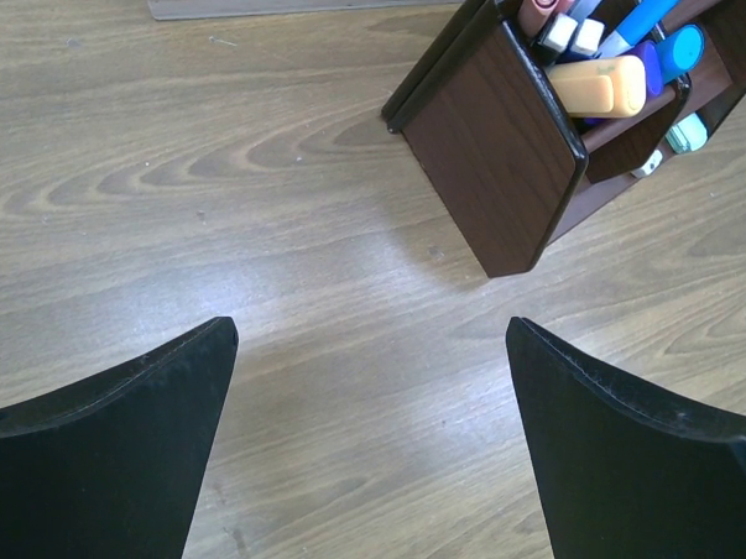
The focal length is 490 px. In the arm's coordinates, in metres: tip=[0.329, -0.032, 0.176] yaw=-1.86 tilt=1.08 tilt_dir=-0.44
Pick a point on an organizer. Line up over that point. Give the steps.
Organizer: at (517, 176)
Going straight down, the gripper lands at: (311, 344)
Error right in the image ≈ 0.092 m
Error up in the image ≈ 0.083 m
Image right, in the arm's axes = (cos(yaw), sin(yaw)) = (cos(-1.86), sin(-1.86)) = (-0.285, -0.958)
Image up, in the arm's axes = (-sin(yaw), cos(yaw)) = (0.958, -0.285)
Move = error right * image right + error up * image up = 0.092 * (-0.285, -0.958) + 0.083 * (0.958, -0.285) = (0.053, -0.112) m
Goal = tip + move = (0.329, -0.032) + (0.053, -0.112) = (0.382, -0.144) m
Length of the move = sqrt(0.053^2 + (-0.112)^2) = 0.124 m
Already lined up (within 0.02 m)? 0.124 >= 0.02, so no
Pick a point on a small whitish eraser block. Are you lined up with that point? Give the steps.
Small whitish eraser block: at (589, 34)
Going straight down, the gripper lands at: (311, 344)
Error right in the image ≈ 0.091 m
Error up in the image ≈ 0.121 m
Image right, in the arm's axes = (cos(yaw), sin(yaw)) = (cos(-1.86), sin(-1.86)) = (-0.285, -0.958)
Image up, in the arm's axes = (-sin(yaw), cos(yaw)) = (0.958, -0.285)
Move = error right * image right + error up * image up = 0.091 * (-0.285, -0.958) + 0.121 * (0.958, -0.285) = (0.090, -0.122) m
Goal = tip + move = (0.329, -0.032) + (0.090, -0.122) = (0.419, -0.154) m
Length of the move = sqrt(0.090^2 + (-0.122)^2) = 0.152 m
Lined up (within 0.02 m)? 0.152 >= 0.02, so no
